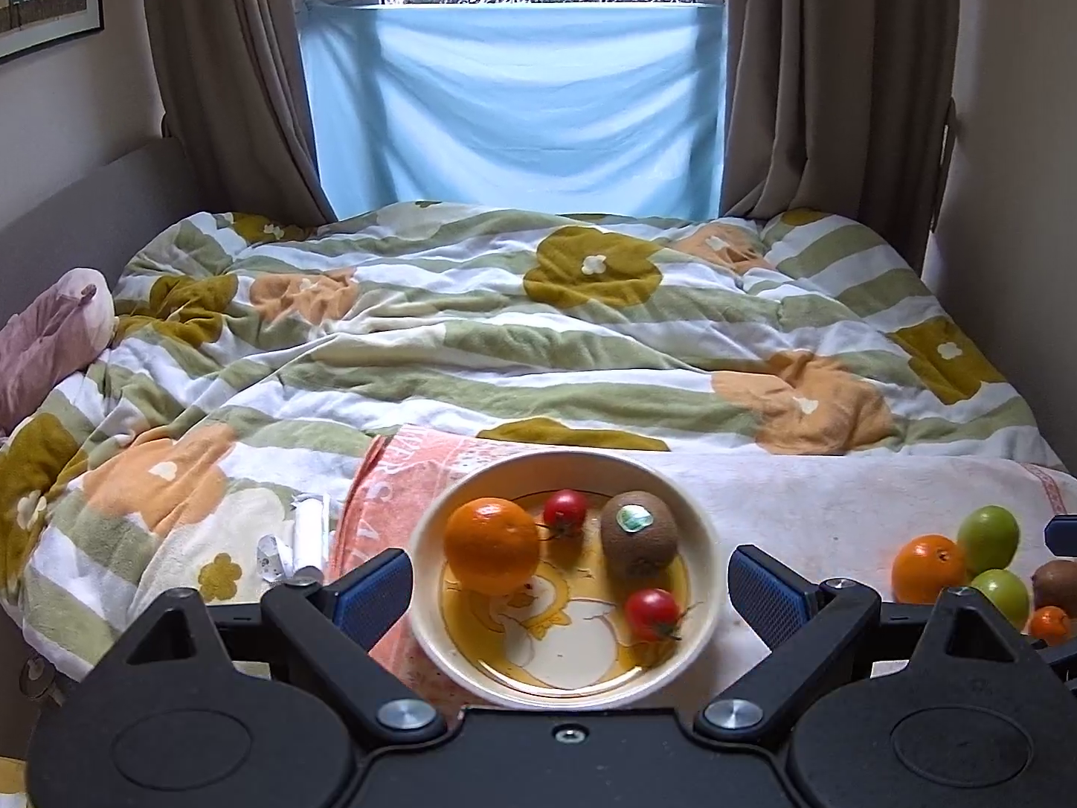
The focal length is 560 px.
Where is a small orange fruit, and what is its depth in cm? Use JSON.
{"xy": [489, 539], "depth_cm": 32.3}
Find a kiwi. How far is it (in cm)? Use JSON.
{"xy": [638, 532], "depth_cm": 33.9}
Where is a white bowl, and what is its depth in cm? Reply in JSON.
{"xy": [588, 472], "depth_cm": 40.7}
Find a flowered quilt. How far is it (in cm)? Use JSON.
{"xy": [266, 347], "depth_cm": 92.1}
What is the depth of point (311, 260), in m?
1.128
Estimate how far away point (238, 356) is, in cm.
89.2
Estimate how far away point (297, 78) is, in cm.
114.5
